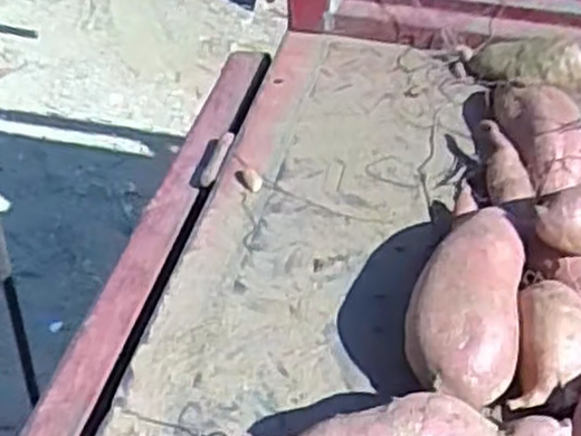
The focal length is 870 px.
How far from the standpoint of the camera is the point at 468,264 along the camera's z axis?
21.04 inches

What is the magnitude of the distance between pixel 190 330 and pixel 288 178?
165 mm

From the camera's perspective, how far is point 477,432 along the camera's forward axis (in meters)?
0.477

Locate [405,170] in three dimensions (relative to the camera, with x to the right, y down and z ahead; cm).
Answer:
(9.3, -3.8, 70.0)

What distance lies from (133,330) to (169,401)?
0.080m

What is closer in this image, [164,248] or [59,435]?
[59,435]

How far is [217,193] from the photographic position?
0.696 m

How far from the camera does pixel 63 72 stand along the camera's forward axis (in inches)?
84.08

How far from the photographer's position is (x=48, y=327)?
1494 millimetres

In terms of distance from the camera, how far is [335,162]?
2.318 feet

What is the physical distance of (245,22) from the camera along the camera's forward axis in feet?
7.260

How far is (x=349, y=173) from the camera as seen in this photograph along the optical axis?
2.301 ft

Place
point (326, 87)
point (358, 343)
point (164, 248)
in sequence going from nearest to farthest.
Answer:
point (358, 343) < point (164, 248) < point (326, 87)

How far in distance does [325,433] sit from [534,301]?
0.163m

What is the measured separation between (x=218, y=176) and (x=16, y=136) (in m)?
1.328

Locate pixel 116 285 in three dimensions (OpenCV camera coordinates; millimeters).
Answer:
(-130, 51, 655)

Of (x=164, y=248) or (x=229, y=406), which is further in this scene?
(x=164, y=248)

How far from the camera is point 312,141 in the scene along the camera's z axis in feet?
2.404

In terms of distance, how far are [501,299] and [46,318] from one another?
113.9 centimetres

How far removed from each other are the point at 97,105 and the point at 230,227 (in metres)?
1.523

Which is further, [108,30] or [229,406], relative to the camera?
[108,30]

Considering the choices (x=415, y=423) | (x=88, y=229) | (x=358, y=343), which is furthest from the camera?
(x=88, y=229)

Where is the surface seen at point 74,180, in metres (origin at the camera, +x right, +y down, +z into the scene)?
(-0.449, -0.078, 1.821)
